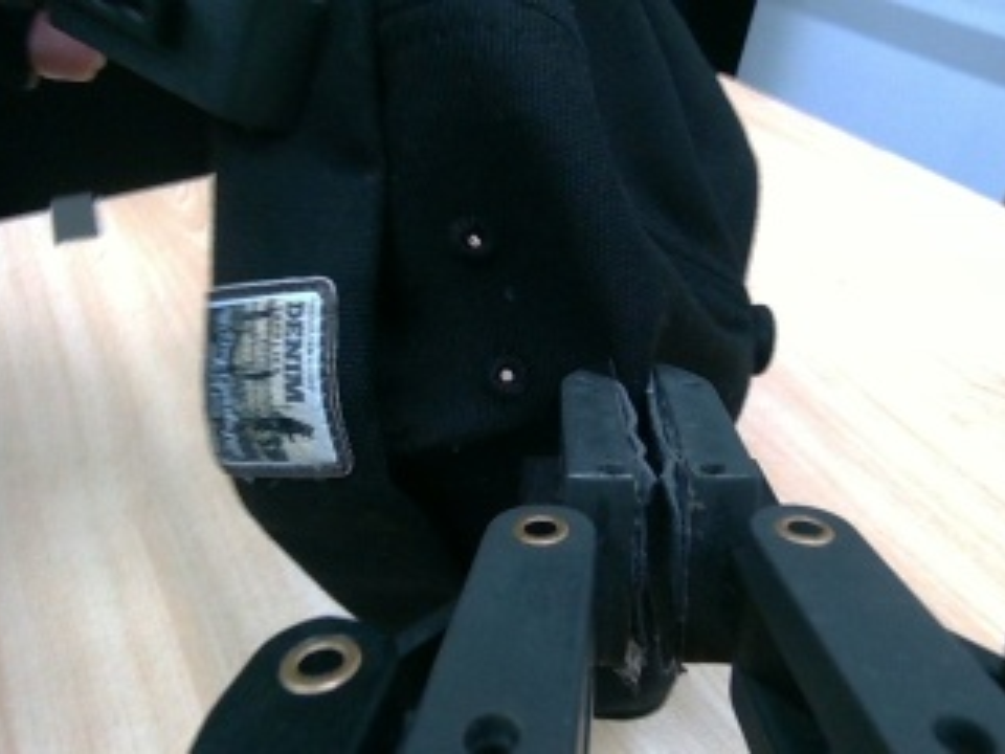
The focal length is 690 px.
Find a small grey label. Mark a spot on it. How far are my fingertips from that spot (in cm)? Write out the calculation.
Where the fingertips would meet: pixel (624, 416), depth: about 11.2 cm
Small grey label: pixel (274, 378), depth: about 9.2 cm
Forward = object depth - fingertip depth = 9.2 - 11.2 = -2.0 cm
Right of the fingertips: about -4.9 cm
Down from the fingertips: about -0.6 cm
Distance = sqrt(forward^2 + right^2 + down^2) = sqrt((-2.0)^2 + (-4.9)^2 + (-0.6)^2) = 5.3 cm
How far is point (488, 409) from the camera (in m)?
0.112
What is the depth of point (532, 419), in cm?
11.4
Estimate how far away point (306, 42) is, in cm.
9.2
